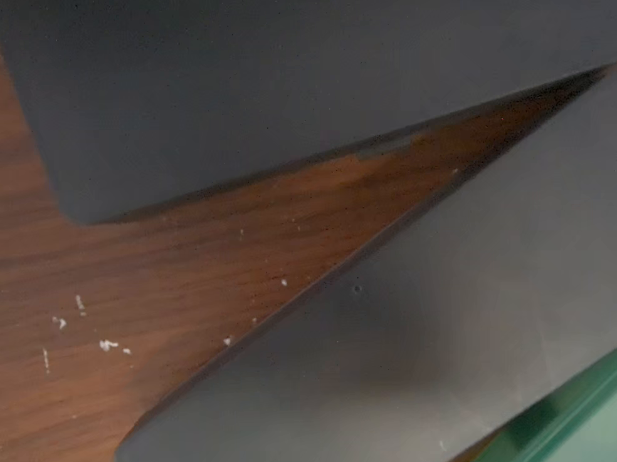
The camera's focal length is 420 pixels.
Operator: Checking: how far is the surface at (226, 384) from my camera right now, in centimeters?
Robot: 13.8 centimeters
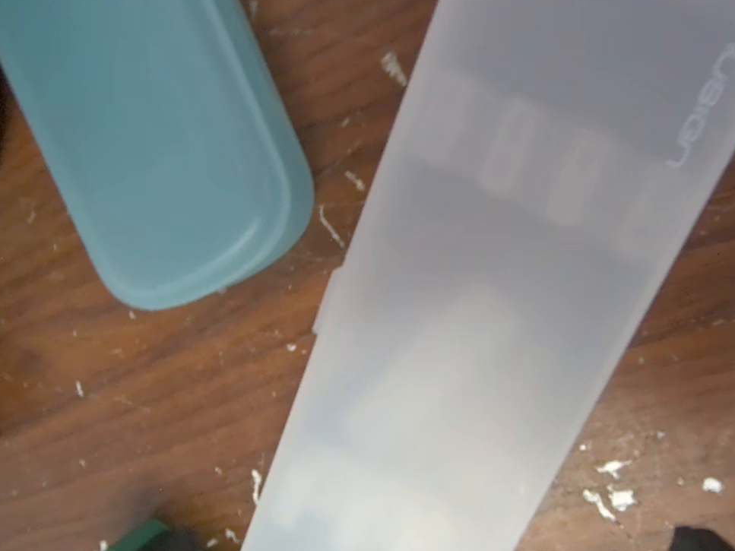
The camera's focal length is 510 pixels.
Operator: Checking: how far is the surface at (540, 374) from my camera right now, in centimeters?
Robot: 11.6 centimeters
